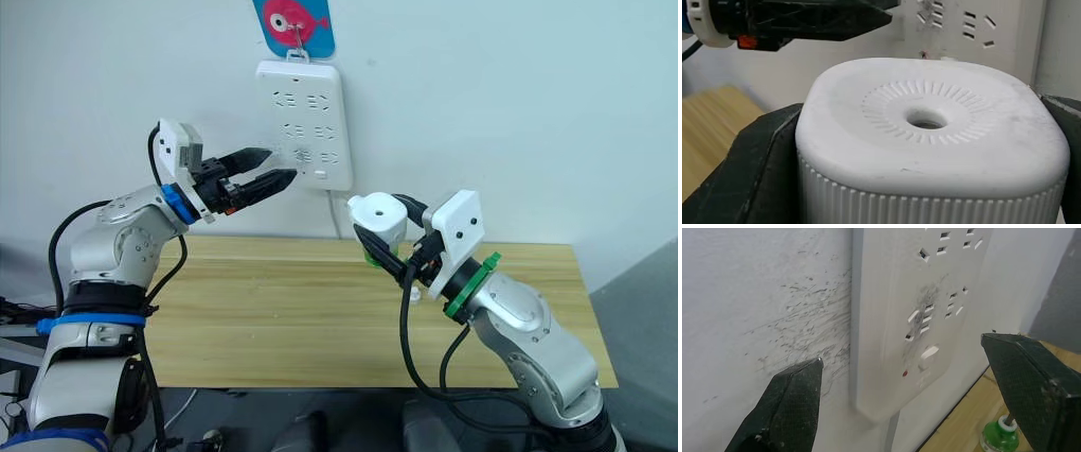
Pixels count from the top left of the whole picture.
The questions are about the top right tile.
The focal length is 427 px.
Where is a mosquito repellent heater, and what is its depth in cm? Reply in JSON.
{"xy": [931, 169], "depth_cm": 7.1}
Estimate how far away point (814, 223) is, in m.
0.079
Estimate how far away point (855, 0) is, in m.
0.232
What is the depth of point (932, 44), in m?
0.233
